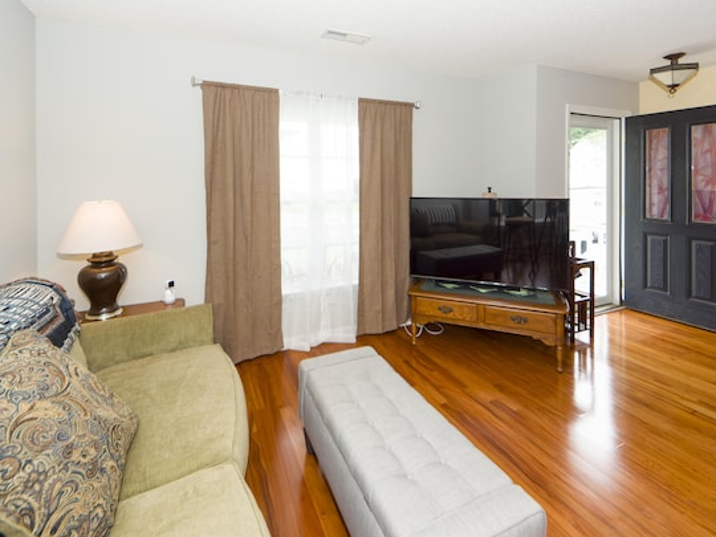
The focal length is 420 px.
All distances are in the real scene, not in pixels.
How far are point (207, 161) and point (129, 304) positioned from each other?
117 cm

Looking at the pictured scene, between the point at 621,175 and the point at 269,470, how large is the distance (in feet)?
14.4

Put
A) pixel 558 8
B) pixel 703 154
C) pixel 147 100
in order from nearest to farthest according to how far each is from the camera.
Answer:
1. pixel 558 8
2. pixel 147 100
3. pixel 703 154

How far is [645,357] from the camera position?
126 inches

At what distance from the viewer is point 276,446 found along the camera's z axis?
2251mm

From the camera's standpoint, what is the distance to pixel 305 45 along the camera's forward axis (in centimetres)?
320

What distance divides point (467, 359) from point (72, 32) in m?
3.54

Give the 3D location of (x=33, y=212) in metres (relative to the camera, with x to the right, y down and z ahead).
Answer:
(-2.03, -0.35, 2.73)

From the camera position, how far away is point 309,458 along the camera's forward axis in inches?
84.6

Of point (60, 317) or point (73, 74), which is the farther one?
point (73, 74)

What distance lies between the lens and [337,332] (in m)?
3.75

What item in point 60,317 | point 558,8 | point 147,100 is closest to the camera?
point 60,317

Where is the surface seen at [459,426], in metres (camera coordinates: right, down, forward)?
(0.58, 0.89, 2.38)

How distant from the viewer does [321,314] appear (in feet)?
12.1

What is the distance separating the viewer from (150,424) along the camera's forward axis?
1670 millimetres

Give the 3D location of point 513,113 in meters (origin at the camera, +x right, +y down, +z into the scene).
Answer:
(1.45, -1.44, 3.86)

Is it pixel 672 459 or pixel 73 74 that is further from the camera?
pixel 73 74

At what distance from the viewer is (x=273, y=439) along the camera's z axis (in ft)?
7.58

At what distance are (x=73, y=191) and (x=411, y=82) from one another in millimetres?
2823

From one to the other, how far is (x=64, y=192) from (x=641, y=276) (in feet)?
16.5

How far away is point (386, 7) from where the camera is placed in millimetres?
2540

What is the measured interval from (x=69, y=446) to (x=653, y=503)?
7.05 feet

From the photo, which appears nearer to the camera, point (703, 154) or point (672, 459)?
point (672, 459)
